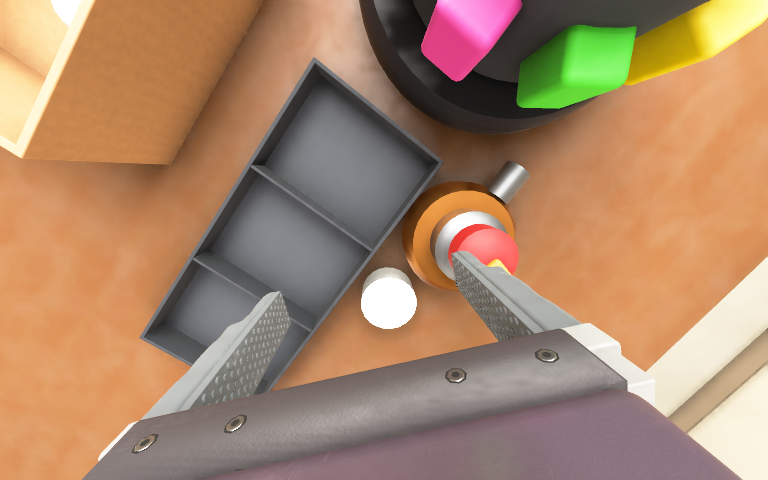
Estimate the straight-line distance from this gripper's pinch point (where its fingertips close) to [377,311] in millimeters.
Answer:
124

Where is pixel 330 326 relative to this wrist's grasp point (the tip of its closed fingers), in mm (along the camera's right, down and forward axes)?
(-57, 75, 164)

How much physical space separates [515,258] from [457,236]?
0.05 m

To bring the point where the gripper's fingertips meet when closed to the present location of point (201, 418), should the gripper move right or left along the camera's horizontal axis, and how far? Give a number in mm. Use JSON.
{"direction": "left", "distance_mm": 34}

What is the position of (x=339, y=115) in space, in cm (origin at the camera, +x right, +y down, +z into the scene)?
(-4.5, -12.7, 28.8)

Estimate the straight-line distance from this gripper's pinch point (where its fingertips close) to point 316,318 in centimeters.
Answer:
17.9

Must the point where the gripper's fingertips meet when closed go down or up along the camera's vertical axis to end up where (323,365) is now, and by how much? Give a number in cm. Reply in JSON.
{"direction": "down", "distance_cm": 12.8}

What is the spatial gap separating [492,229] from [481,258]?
2.4cm

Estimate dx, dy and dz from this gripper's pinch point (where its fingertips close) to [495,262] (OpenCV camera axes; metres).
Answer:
(0.095, -0.014, 0.036)

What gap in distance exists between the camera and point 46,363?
34.5 cm

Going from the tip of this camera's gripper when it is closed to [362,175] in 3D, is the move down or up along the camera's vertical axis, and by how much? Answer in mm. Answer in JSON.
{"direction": "up", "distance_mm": 101}

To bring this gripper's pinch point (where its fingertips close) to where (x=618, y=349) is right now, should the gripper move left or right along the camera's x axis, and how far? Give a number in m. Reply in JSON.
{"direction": "right", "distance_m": 0.072}

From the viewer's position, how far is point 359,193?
30.7 cm

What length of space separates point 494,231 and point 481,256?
0.073 ft

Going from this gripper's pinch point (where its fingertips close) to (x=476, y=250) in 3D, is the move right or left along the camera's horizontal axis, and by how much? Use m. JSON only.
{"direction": "right", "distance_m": 0.081}

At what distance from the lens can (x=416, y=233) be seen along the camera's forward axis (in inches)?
11.12

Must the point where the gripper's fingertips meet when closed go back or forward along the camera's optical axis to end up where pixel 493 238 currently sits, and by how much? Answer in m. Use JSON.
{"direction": "forward", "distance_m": 0.036}

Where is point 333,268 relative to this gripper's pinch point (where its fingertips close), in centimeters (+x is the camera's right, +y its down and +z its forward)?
(-4.9, 0.1, 14.3)

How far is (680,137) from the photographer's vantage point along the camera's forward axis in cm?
30.9

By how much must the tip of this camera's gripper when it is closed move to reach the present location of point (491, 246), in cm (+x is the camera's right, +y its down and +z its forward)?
(9.3, -2.7, 3.6)
